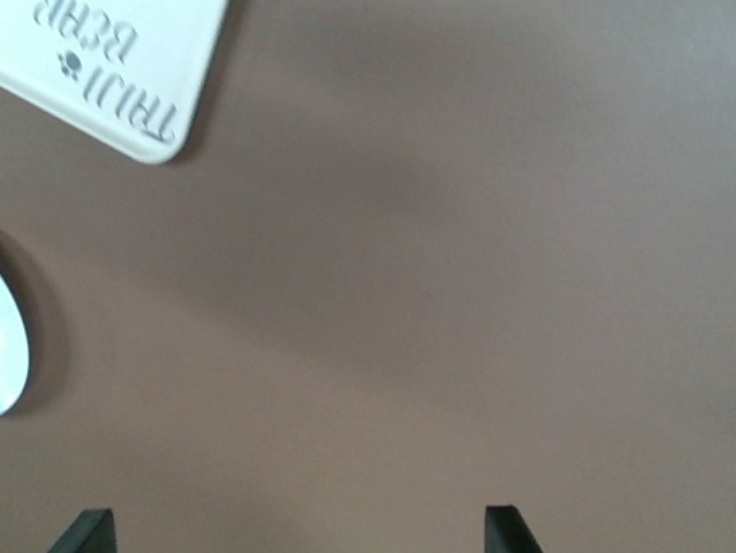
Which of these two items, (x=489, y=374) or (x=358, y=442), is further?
(x=358, y=442)

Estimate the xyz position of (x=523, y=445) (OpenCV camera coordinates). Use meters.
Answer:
(0.118, 0.129, 0.478)

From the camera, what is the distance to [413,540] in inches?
21.25

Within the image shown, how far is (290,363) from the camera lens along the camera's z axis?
20.01 inches

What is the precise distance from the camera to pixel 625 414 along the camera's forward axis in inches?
17.64

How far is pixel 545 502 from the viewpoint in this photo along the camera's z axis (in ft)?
1.610

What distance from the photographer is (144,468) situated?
598 millimetres

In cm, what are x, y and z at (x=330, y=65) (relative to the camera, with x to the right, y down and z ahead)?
(-2.5, -13.9, 41.5)

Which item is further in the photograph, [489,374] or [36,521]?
[36,521]

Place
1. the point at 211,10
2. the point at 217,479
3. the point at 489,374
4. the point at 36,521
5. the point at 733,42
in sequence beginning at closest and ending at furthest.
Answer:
the point at 733,42 → the point at 211,10 → the point at 489,374 → the point at 217,479 → the point at 36,521

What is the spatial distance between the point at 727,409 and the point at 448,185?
0.242 meters

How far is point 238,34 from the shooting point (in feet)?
1.389

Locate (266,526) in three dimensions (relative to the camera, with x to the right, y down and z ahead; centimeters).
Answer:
(-9.6, 23.6, 58.1)

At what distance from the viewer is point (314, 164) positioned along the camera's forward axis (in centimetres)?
44.2

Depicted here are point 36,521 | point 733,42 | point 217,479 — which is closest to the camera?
point 733,42

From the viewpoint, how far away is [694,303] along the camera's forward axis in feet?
1.339

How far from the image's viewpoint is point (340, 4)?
1.311 ft

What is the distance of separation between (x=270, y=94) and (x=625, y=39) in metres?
0.225

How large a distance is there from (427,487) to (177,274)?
271 mm

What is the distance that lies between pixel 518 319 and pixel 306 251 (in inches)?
6.34

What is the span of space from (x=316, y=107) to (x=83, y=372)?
0.343 metres

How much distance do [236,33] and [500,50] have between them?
0.577 feet

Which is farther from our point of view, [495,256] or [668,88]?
[495,256]
